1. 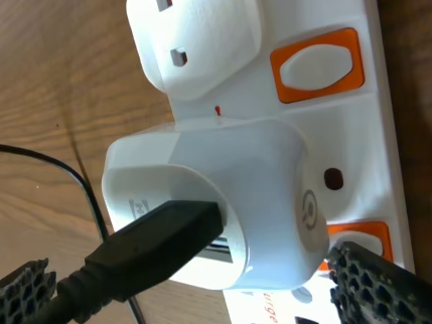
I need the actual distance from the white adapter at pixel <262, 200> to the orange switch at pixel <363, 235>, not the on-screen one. Estimated: 4.4 centimeters.
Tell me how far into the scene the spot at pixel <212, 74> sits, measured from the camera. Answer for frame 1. I'd estimate 10.3 centimeters.
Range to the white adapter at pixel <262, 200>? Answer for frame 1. Around 7.5 centimeters.
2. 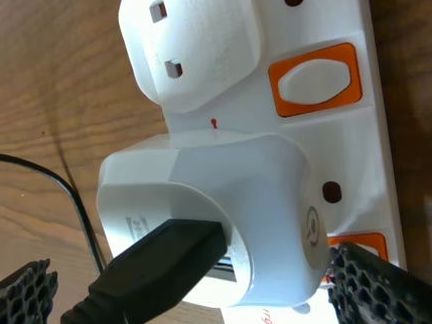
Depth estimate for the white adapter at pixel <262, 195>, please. Roughly 7.4 centimeters from the viewpoint.
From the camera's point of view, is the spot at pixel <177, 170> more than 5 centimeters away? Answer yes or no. yes
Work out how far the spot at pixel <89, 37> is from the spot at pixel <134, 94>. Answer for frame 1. The distance is about 4.2 centimeters.
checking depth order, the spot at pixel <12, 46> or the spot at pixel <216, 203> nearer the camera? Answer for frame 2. The spot at pixel <216, 203>, by the look of it.
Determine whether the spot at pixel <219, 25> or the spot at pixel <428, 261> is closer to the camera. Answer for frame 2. The nearer one is the spot at pixel <219, 25>.
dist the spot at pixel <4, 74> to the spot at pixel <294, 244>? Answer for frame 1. I get 26.0 centimeters.
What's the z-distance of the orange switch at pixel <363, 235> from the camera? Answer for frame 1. It's about 10.1 centimeters away.
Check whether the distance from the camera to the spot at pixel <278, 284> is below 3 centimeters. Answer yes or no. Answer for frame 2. no
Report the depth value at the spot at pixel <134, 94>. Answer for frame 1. Depth: 16.6 centimeters.
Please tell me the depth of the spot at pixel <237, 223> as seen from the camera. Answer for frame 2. Around 7.5 centimeters.
